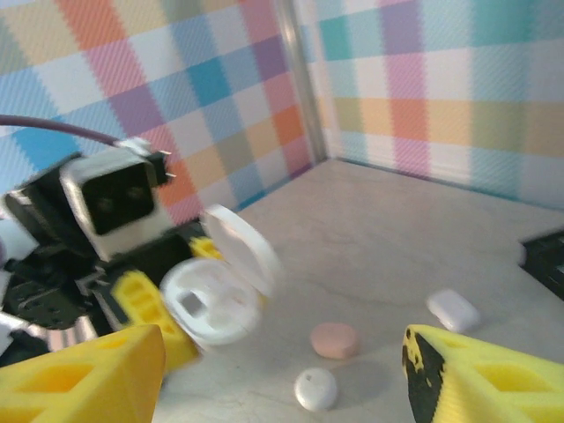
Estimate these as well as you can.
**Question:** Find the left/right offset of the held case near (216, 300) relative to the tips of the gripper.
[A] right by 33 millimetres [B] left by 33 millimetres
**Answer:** B

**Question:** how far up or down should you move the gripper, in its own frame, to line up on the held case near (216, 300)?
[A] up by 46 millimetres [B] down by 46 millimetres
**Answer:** B

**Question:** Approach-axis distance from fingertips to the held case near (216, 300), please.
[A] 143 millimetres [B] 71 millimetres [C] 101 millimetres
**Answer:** B

